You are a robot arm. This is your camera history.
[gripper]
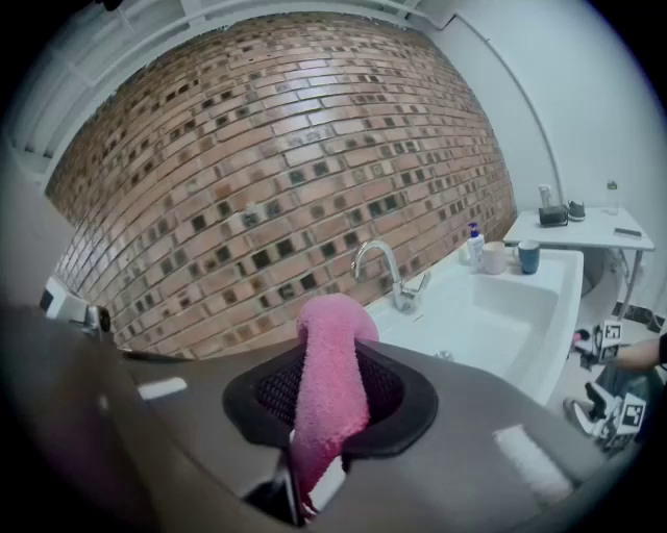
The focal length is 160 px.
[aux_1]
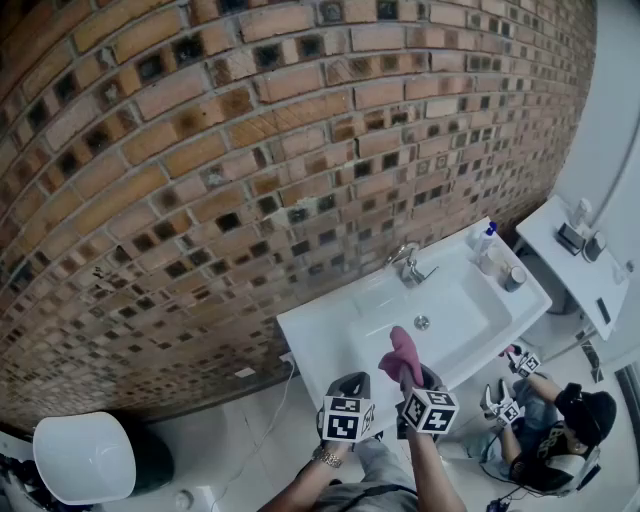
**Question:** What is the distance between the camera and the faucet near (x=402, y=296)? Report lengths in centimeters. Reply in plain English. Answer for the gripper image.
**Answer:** The camera is separated from the faucet near (x=402, y=296) by 45.2 centimeters.

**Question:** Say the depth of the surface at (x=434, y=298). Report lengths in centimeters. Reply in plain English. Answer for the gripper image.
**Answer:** The picture puts the surface at (x=434, y=298) at a depth of 45.9 centimeters.

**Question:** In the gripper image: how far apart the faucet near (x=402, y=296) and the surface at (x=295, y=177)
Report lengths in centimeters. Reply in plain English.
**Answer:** Measured point to point, the faucet near (x=402, y=296) and the surface at (x=295, y=177) are 47.6 centimeters apart.

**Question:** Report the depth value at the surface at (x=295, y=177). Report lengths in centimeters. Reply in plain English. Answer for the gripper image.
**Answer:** The camera depth at the surface at (x=295, y=177) is 41.7 centimeters.

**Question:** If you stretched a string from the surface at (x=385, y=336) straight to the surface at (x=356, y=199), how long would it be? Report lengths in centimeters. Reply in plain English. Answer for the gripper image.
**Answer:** Taking depth into account, the surface at (x=385, y=336) and the surface at (x=356, y=199) are 41.8 centimeters apart.

